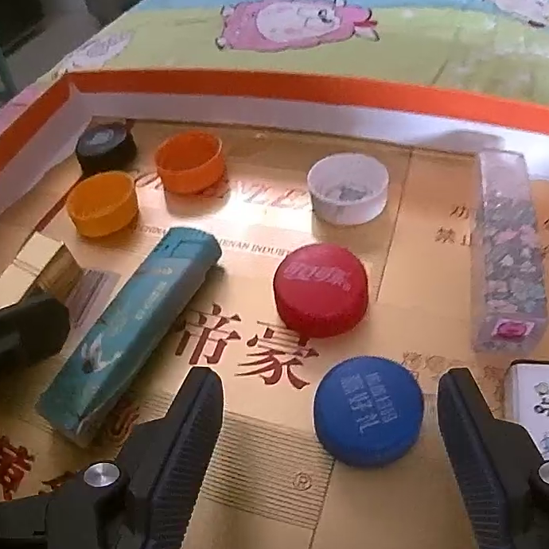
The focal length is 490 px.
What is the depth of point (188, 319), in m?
0.16
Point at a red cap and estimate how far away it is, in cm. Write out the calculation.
Location: (318, 282)
Edges: (274, 290), (367, 290)
Size in pixels = 367 - 274 = 93 px
Physical size ≈ 2.8 cm
Depth = focal length · physical size / size in pixels = 490 · 2.8 / 93 = 14.8 cm
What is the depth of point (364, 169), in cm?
18.8
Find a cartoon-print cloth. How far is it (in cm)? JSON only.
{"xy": [438, 26], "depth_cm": 31.2}
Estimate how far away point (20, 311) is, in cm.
11.6
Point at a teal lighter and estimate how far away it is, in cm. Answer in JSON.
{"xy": [119, 343], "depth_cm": 13.6}
